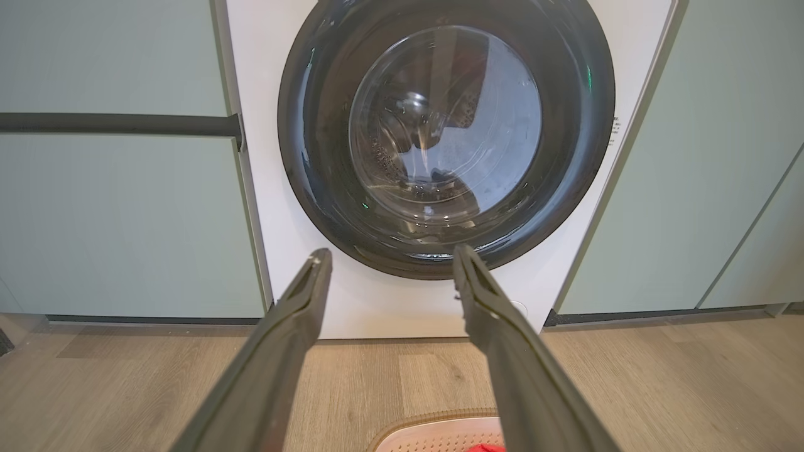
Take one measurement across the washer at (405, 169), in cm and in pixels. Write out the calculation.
Real span ≈ 59.9 cm
Endpoints: (251, 169), (610, 169)
Apparent span = 610 - 251 = 359 px
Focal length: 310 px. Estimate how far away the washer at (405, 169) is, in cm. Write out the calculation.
Depth = focal length × real span / apparent span = 310 × 59.9 / 359 = 51.7 cm
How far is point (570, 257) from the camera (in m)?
0.62
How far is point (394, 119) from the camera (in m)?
0.48
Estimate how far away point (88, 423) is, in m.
0.51
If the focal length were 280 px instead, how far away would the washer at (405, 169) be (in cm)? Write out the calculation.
Depth = focal length × real span / apparent span = 280 × 59.9 / 359 = 46.7 cm
